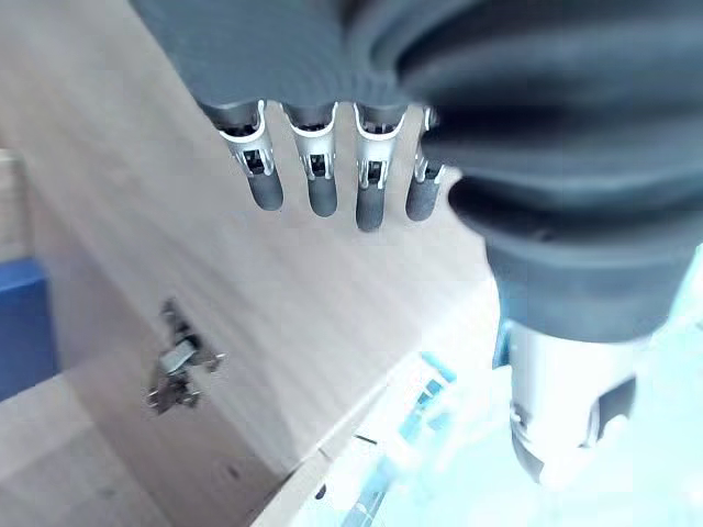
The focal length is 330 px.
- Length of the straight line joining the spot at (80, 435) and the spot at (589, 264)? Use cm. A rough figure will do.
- 62 cm
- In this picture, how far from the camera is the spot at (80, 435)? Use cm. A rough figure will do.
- 45 cm
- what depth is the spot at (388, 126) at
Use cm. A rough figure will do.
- 11 cm
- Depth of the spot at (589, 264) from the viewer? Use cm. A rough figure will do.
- 5 cm
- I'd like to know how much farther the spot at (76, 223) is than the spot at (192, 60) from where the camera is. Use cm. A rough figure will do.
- 21 cm
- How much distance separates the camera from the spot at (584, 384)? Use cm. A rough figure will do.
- 7 cm
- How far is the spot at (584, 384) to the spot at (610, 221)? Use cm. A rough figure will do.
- 4 cm
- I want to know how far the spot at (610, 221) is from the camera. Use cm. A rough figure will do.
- 4 cm
